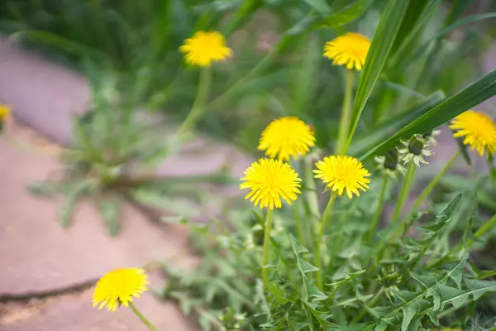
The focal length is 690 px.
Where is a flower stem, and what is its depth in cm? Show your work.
Position in the image: (321, 239)
Endpoints: (318, 287), (331, 193)
Span in pixels = sqrt((331 - 318)^2 + (287 - 193)^2) = 95 px
Physical span: about 5.7 cm
Distance from the camera = focal length * physical span / span in pixels = 690 * 5.7 / 95 = 41.4 cm
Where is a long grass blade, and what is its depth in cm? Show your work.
Position in the image: (394, 123)
Endpoints: (348, 153), (443, 93)
Span in pixels = sqrt((443 - 348)^2 + (153 - 93)^2) = 112 px
Physical span: about 7.6 cm
Distance from the camera = focal length * physical span / span in pixels = 690 * 7.6 / 112 = 46.8 cm
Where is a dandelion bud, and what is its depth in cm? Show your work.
Position in the image: (416, 150)
Endpoints: (401, 159), (429, 141)
Span in pixels = sqrt((429 - 401)^2 + (159 - 141)^2) = 33 px
Physical span: about 1.9 cm
Distance from the camera = focal length * physical span / span in pixels = 690 * 1.9 / 33 = 39.7 cm
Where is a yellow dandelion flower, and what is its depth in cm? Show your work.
Position in the image: (270, 183)
Endpoints: (241, 179), (299, 186)
Span in pixels = sqrt((299 - 241)^2 + (186 - 179)^2) = 58 px
Physical span: about 3.2 cm
Distance from the camera = focal length * physical span / span in pixels = 690 * 3.2 / 58 = 38.1 cm
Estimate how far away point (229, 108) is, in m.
0.69
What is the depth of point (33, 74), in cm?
66.6
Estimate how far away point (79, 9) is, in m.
0.67
